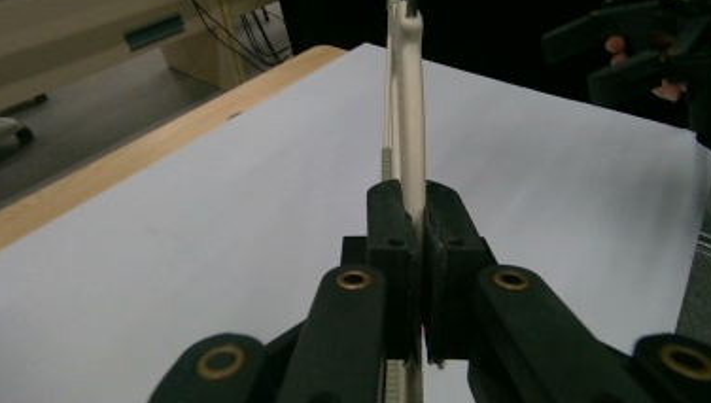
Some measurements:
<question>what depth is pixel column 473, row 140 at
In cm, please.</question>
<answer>46.1cm.</answer>
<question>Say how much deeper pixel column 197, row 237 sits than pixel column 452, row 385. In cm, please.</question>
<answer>11.1cm.</answer>
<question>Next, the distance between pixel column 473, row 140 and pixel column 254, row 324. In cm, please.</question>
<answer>30.4cm.</answer>
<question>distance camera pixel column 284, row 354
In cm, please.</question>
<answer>6.9cm.</answer>
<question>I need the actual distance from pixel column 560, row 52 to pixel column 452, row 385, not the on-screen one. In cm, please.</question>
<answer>27.6cm.</answer>
